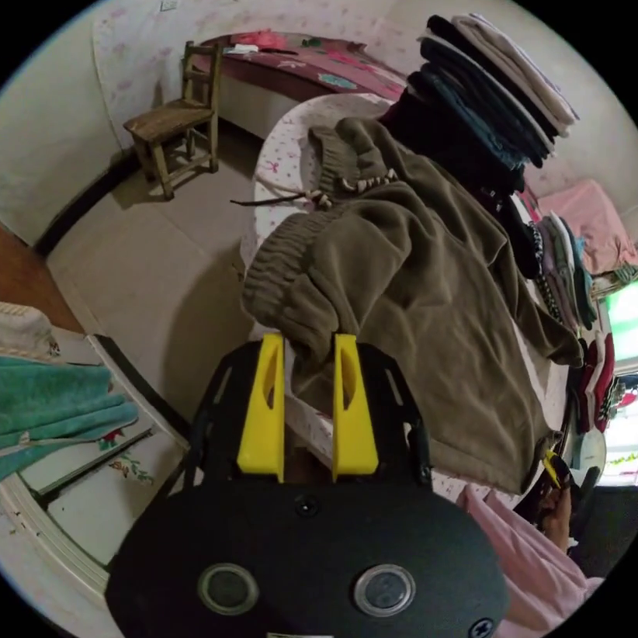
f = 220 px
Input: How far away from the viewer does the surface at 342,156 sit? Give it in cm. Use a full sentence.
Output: The depth of the surface at 342,156 is 33.3 centimetres.
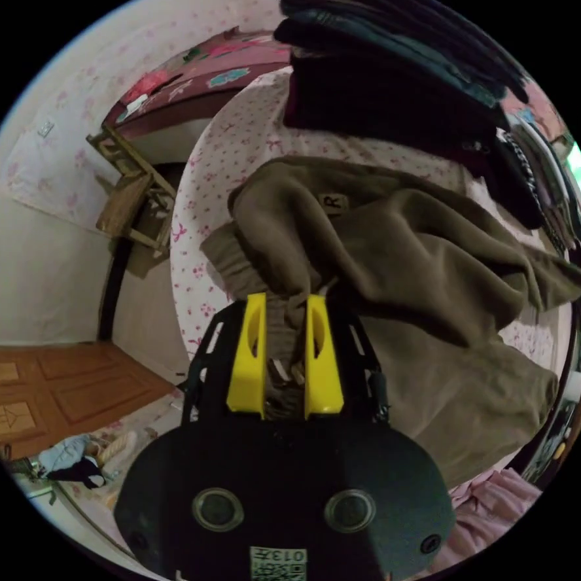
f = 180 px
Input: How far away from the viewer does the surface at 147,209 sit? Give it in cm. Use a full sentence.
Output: The depth of the surface at 147,209 is 147.5 centimetres.
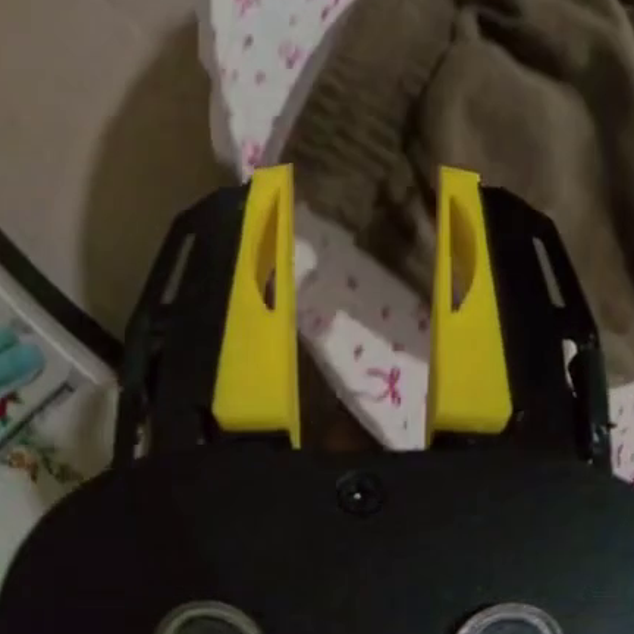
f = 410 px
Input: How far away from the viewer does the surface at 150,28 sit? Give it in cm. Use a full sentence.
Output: The depth of the surface at 150,28 is 105.5 centimetres.
